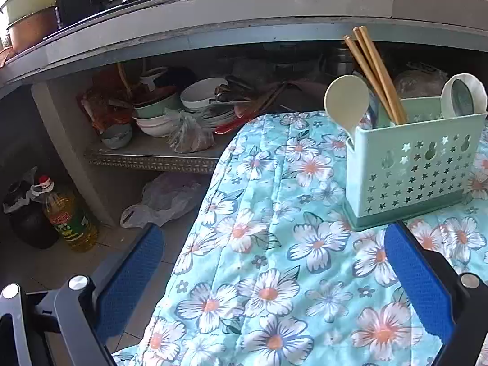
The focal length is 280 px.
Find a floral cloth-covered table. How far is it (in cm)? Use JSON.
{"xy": [296, 290], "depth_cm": 27.3}
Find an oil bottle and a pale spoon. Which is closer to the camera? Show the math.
Oil bottle: pixel (66, 218), depth ≈ 81.0 cm
Pale spoon: pixel (348, 99), depth ≈ 32.1 cm
Compare the depths: 32.1 < 81.0
Answer: pale spoon
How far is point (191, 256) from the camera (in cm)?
32.2
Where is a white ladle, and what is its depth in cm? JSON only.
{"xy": [479, 94], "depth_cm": 27.5}
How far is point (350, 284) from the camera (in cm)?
27.3
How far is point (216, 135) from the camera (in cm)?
80.4
